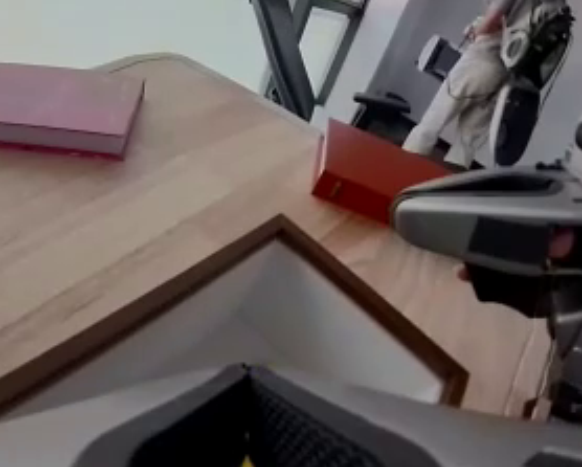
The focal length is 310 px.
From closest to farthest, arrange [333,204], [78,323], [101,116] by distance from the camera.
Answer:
[78,323] < [101,116] < [333,204]

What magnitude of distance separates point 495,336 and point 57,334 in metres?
0.404

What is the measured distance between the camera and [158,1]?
790mm

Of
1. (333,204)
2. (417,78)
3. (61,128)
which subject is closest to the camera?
(61,128)

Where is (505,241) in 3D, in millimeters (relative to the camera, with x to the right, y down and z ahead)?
(100, 5, 137)

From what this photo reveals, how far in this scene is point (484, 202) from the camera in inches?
5.73

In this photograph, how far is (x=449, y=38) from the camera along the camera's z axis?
2.151m

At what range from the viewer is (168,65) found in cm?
50.2

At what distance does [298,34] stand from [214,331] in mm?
1698

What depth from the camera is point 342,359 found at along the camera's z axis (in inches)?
7.18

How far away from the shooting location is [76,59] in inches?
27.20

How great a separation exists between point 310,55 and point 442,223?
219.1 cm

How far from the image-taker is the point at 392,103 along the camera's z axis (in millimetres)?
1223

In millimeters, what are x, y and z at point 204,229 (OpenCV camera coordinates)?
(-76, -3, 270)

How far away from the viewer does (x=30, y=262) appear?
18.3 centimetres

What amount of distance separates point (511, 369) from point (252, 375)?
32.4 centimetres

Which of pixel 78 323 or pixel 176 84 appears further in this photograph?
pixel 176 84

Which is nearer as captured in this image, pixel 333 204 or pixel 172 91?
pixel 333 204

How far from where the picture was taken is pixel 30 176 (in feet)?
0.754

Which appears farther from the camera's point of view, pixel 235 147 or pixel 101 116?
pixel 235 147

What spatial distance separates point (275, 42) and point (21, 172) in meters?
0.607

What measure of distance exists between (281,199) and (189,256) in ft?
0.431

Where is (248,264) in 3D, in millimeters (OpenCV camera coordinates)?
(-22, 16, 161)
